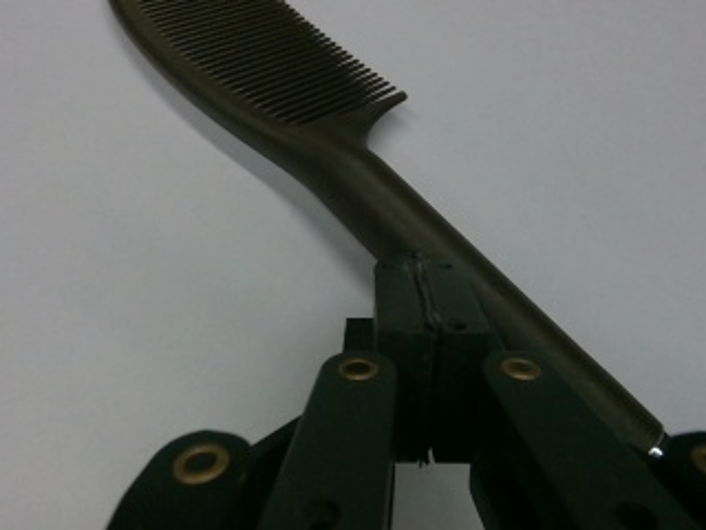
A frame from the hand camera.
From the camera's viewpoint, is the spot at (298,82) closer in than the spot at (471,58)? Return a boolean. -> true
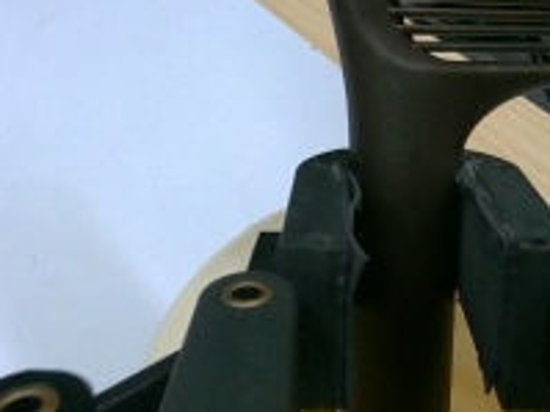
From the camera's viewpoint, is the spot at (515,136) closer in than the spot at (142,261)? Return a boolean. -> false
